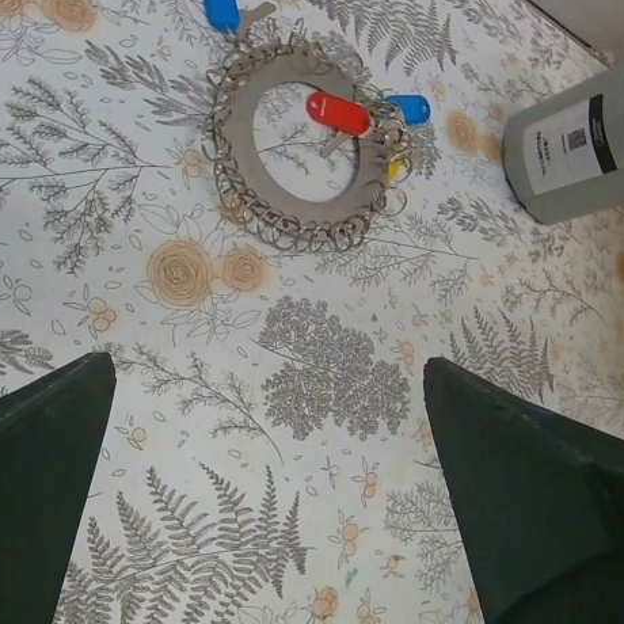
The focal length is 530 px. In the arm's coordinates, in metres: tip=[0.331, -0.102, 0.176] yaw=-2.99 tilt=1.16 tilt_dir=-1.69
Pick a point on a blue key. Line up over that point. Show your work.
Blue key: at (223, 16)
Spot straight below the gripper: (112, 387)
Error right in the picture ~ 0.050 m
Error up in the picture ~ 0.235 m
Picture right, in the arm's axes = (cos(yaw), sin(yaw)) = (cos(-2.99), sin(-2.99)) = (-0.989, -0.151)
Picture up, in the arm's axes = (-sin(yaw), cos(yaw)) = (0.151, -0.989)
Move = error right * picture right + error up * picture up = 0.050 * (-0.989, -0.151) + 0.235 * (0.151, -0.989) = (-0.014, -0.240) m
Target = tip + move = (0.331, -0.102) + (-0.014, -0.240) = (0.317, -0.342) m
Distance to move = sqrt((-0.014)**2 + (-0.240)**2) = 0.240 m
Lined up before the move (within 0.02 m)? 0.240 >= 0.02, so no
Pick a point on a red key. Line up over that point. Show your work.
Red key: at (328, 109)
Spot straight below the gripper: (112, 387)
Error right in the picture ~ 0.133 m
Error up in the picture ~ 0.196 m
Picture right, in the arm's axes = (cos(yaw), sin(yaw)) = (cos(-2.99), sin(-2.99)) = (-0.989, -0.151)
Picture up, in the arm's axes = (-sin(yaw), cos(yaw)) = (0.151, -0.989)
Move = error right * picture right + error up * picture up = 0.133 * (-0.989, -0.151) + 0.196 * (0.151, -0.989) = (-0.102, -0.214) m
Target = tip + move = (0.331, -0.102) + (-0.102, -0.214) = (0.229, -0.316) m
Distance to move = sqrt((-0.102)**2 + (-0.214)**2) = 0.237 m
Lined up before the move (within 0.02 m)? 0.237 >= 0.02, so no
